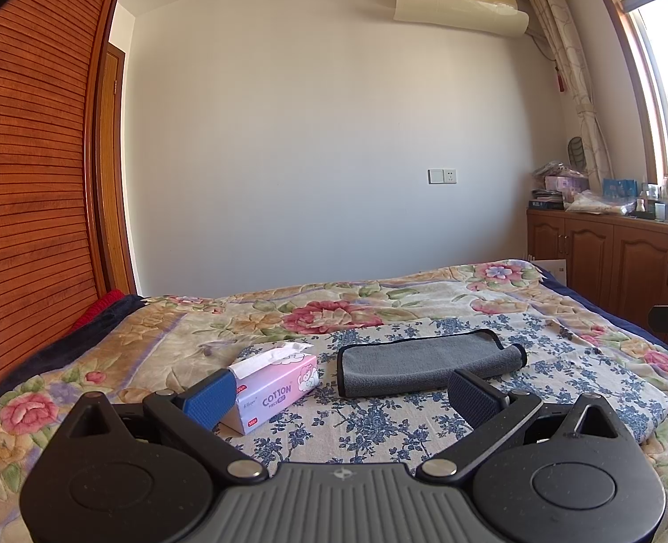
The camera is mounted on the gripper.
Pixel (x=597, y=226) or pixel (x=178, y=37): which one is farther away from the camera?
Pixel (x=178, y=37).
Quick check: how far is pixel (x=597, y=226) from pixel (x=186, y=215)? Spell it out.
Two hundred seventeen centimetres.
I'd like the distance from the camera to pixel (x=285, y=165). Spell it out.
One hundred seventy-four centimetres.
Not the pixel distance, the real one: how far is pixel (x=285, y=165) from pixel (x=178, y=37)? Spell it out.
One hundred twenty centimetres.
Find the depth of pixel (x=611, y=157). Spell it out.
One hundred twenty-eight centimetres.
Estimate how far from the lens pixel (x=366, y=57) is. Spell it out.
One hundred sixty-three centimetres.
